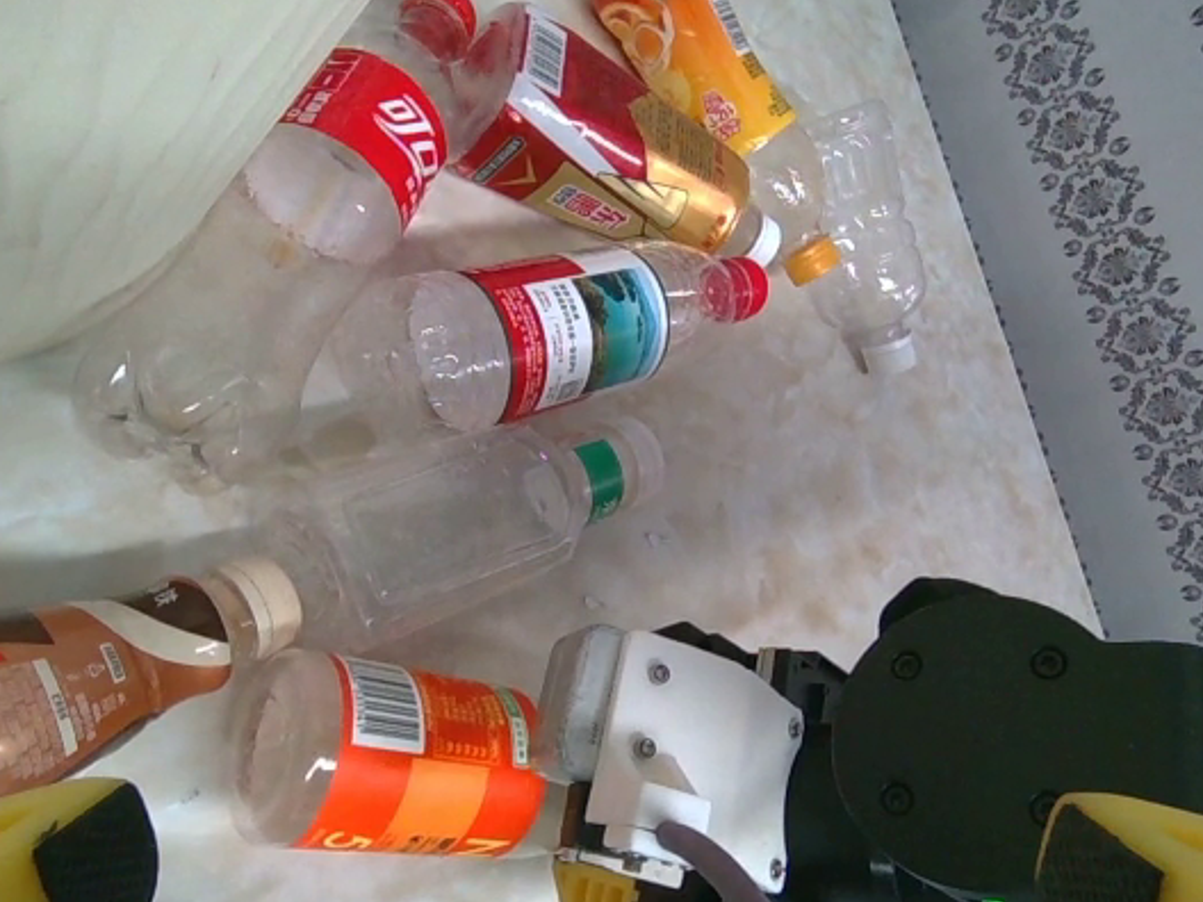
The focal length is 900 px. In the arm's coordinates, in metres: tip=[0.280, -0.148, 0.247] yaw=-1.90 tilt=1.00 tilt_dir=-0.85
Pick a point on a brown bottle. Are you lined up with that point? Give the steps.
Brown bottle: pixel (35, 691)
Spot straight below the gripper: (111, 833)
Error right in the image ≈ -0.033 m
Error up in the image ≈ 0.032 m
Image right, in the arm's axes = (cos(yaw), sin(yaw)) = (cos(-1.90), sin(-1.90)) = (-0.323, -0.946)
Image up, in the arm's axes = (-sin(yaw), cos(yaw)) = (0.946, -0.323)
Move = error right · image right + error up · image up = -0.033 · (-0.323, -0.946) + 0.032 · (0.946, -0.323) = (0.041, 0.021) m
Goal = tip + move = (0.280, -0.148) + (0.041, 0.021) = (0.321, -0.127) m
Distance to move = √(0.041² + 0.021²) = 0.046 m
Lined up (within 0.02 m)? 0.046 ≥ 0.02, so no
